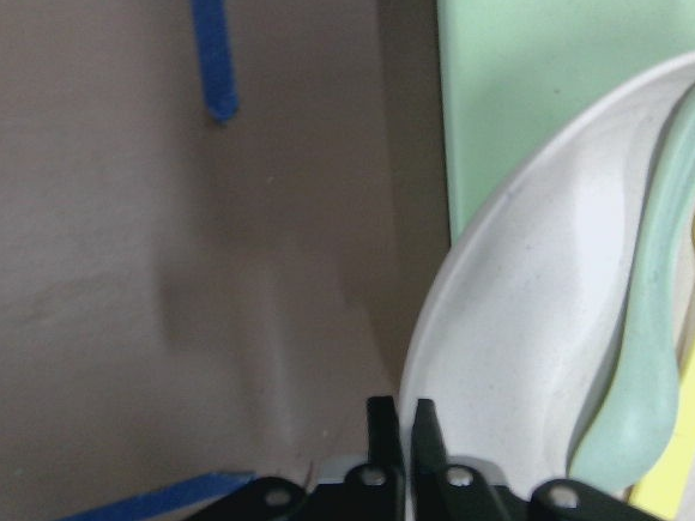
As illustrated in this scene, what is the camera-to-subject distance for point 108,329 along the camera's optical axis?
0.184m

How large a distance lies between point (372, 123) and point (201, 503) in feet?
0.501

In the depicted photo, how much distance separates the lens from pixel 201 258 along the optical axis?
19.0 centimetres

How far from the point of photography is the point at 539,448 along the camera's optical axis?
0.186 meters

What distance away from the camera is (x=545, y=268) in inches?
6.73

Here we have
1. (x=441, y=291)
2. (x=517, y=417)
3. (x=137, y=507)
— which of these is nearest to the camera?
(x=441, y=291)

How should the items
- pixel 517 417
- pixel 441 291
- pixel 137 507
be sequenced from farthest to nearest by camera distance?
pixel 137 507
pixel 517 417
pixel 441 291

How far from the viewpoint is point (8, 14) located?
6.25 inches

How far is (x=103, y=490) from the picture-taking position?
7.71 inches

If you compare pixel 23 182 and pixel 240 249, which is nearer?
pixel 23 182

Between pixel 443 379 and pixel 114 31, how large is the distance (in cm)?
14.3

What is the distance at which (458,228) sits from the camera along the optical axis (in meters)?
0.218

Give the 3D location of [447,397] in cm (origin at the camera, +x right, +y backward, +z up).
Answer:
(3.0, -16.7, -4.1)

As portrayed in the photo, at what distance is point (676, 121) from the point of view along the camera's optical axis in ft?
0.538

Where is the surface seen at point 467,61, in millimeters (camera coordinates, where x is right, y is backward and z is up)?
(44, -203, 72)

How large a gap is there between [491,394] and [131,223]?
12.6 cm

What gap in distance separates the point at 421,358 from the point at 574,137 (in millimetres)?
76

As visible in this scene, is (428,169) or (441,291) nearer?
(441,291)

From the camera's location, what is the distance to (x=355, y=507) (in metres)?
0.102

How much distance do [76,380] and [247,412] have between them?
59mm

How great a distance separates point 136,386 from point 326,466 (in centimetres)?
10.2

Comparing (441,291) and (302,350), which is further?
(302,350)

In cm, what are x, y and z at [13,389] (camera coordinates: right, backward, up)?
(-10.6, -17.9, -4.1)
